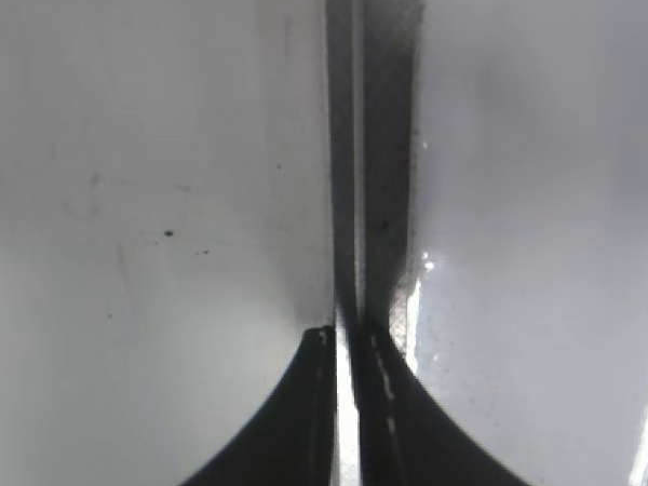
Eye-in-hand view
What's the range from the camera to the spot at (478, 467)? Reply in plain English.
Around 2.7 inches.
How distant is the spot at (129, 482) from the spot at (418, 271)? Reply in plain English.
Best guess: 3.9 inches.
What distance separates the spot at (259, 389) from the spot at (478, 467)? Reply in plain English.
Best guess: 2.9 inches.
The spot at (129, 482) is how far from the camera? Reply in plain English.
The spot at (129, 482) sits about 5.8 inches away.
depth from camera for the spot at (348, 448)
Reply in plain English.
The spot at (348, 448) sits about 5.4 inches away.
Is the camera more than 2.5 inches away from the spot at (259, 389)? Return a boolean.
true
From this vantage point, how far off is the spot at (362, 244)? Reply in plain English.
That's 4.5 inches.
